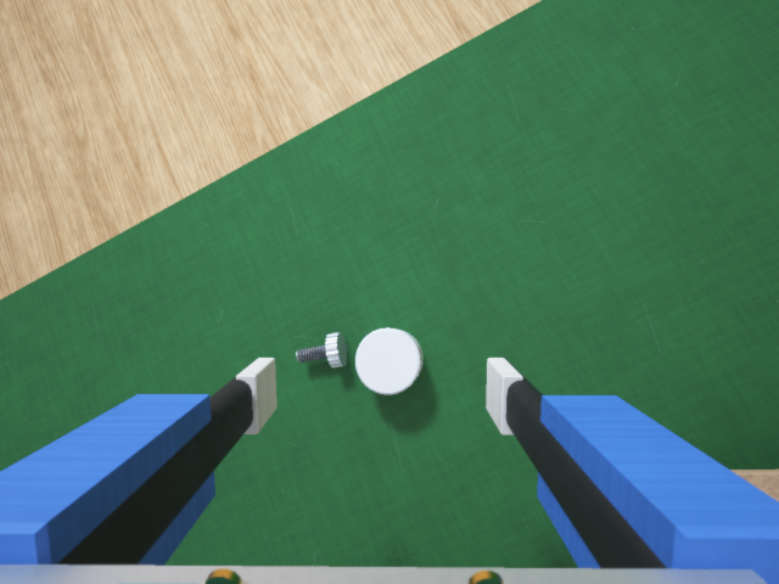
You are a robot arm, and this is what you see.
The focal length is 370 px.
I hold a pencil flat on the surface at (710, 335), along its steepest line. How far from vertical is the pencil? 90 degrees
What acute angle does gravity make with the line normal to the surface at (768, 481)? 42 degrees
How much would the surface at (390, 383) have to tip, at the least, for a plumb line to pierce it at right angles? 0 degrees
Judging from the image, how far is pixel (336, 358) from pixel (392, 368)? 0.040 metres
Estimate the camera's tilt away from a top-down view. 11 degrees
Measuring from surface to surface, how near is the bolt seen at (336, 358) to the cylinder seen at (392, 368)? 0.012 metres
